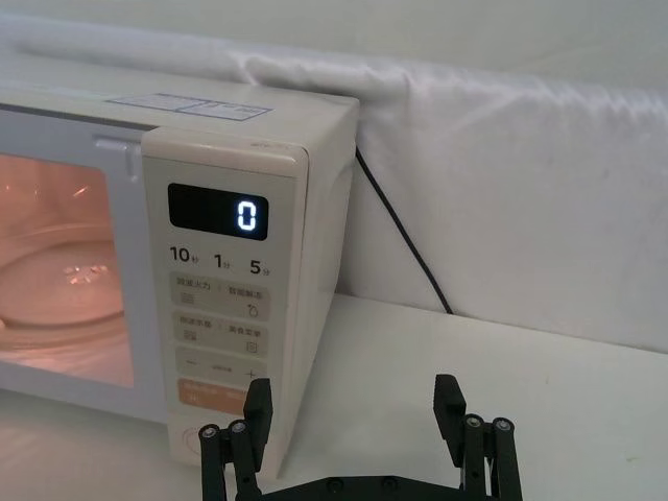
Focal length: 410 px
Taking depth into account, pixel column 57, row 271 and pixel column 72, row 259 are 27mm apart.
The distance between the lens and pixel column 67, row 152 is 207mm.
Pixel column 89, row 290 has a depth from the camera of 407mm.
